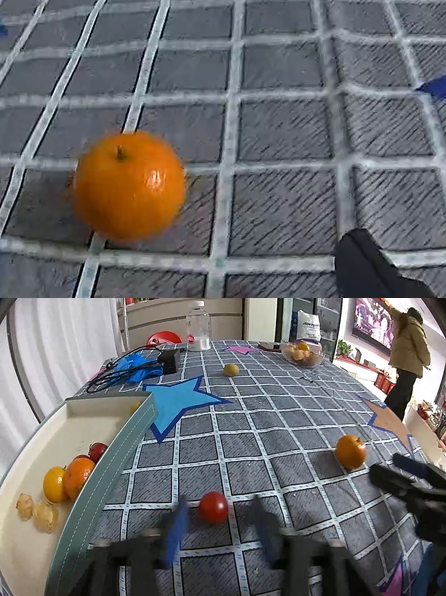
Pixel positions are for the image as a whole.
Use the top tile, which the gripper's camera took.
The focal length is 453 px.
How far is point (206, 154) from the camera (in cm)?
17.2
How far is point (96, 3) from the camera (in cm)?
27.2
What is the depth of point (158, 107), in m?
0.20
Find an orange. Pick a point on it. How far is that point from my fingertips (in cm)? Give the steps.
Where the fingertips would meet: pixel (168, 231), depth ≈ 12.9 cm
Orange: pixel (129, 185), depth ≈ 13.5 cm
Ahead = object depth - fingertip depth = 13.5 - 12.9 = 0.6 cm
Right of the fingertips ≈ -1.2 cm
Down from the fingertips ≈ -1.3 cm
Total distance = √(ahead² + right² + down²) = √(0.6² + (-1.2)² + (-1.3)²) = 1.9 cm
